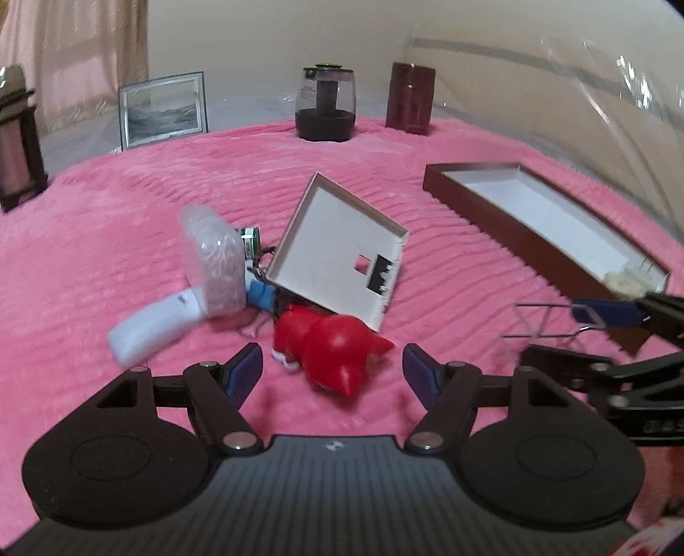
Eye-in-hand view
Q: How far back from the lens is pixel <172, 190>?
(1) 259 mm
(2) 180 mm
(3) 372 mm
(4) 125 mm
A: 3
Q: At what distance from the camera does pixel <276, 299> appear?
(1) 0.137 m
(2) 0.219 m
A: 2
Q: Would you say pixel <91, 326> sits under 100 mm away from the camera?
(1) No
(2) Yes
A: 1
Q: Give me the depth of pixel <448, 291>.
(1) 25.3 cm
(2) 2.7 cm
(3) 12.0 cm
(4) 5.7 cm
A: 1
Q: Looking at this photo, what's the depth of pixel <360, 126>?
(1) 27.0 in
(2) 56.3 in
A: 1
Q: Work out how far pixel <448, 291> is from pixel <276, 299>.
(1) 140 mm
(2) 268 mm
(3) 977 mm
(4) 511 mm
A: 1
